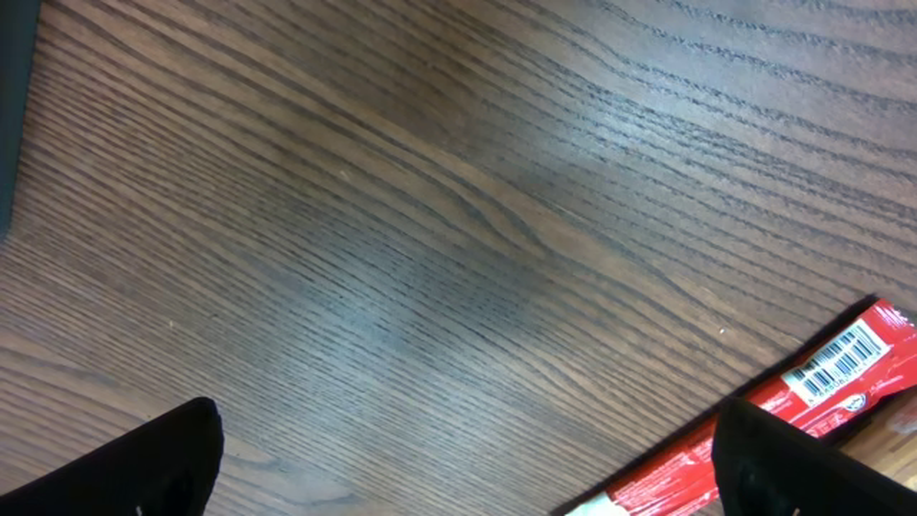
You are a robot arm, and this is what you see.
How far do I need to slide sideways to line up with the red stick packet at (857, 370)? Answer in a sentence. Measured sideways from the fingers, the position of the red stick packet at (857, 370) is 14.2 centimeters to the right.
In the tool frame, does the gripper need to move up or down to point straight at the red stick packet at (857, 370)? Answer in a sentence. For pointing at the red stick packet at (857, 370), the required vertical shift in the gripper's own frame is down.
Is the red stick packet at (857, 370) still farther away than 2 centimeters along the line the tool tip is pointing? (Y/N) Y
